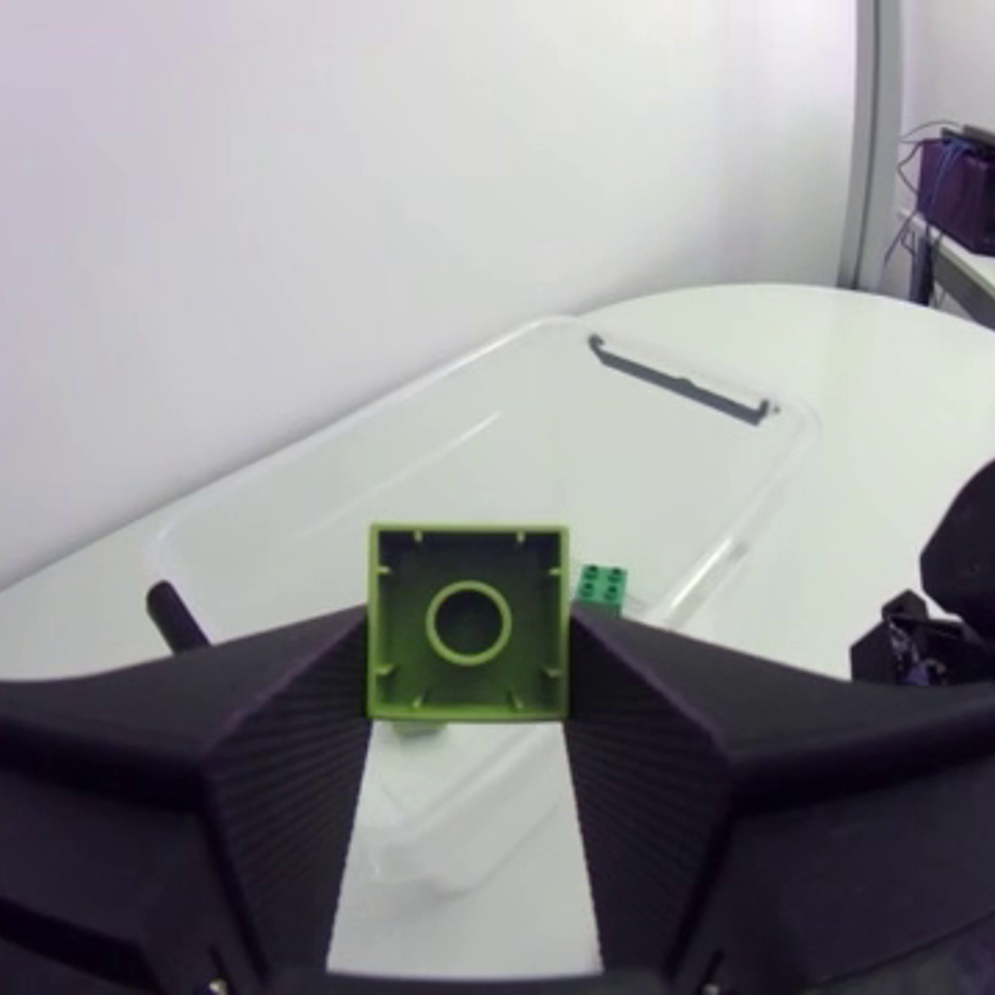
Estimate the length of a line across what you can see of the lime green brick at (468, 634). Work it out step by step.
Physical span ≈ 3.2 cm
Edge pixels: (468, 526), (468, 722)
Span in pixels = 722 − 526 = 196 px
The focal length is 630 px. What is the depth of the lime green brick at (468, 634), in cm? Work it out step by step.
Distance = focal length × physical span ÷ span in pixels = 630 × 3.2 ÷ 196 = 10.3 cm
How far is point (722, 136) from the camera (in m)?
0.82
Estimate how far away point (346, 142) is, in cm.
51.9
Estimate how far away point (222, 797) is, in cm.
4.1
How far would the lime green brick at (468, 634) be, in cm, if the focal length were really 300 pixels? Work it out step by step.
Distance = focal length × physical span ÷ span in pixels = 300 × 3.2 ÷ 196 = 4.9 cm
